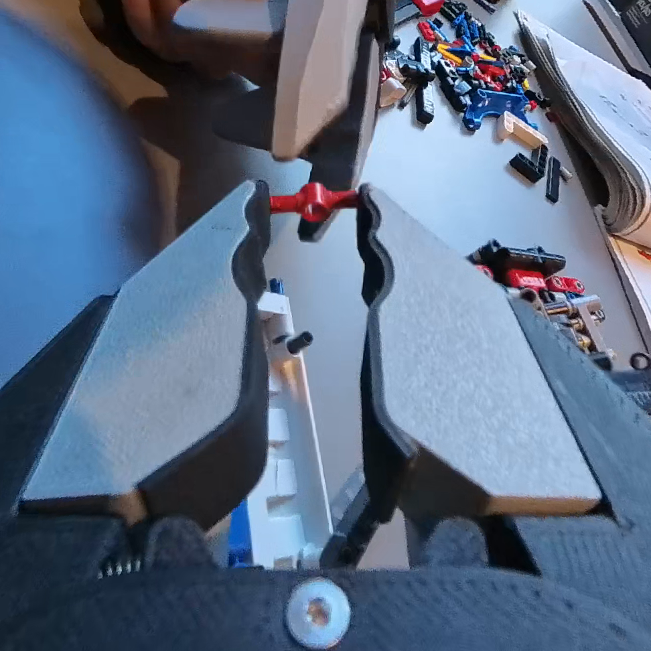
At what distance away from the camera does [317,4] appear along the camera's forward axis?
13.3 cm

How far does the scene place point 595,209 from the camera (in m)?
0.37

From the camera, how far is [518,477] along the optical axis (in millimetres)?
70

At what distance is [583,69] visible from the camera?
46.3cm

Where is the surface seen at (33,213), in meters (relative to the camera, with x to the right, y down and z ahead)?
(-0.097, -0.039, 0.174)

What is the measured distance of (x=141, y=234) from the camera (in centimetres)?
19.0

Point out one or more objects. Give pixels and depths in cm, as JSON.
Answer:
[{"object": "small red pin", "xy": [315, 202], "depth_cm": 14.0}]

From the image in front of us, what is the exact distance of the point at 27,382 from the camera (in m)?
0.08

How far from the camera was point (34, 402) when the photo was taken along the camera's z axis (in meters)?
0.08

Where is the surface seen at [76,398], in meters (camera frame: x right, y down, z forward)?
(-0.035, 0.009, 0.077)

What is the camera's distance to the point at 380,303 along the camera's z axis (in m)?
0.10
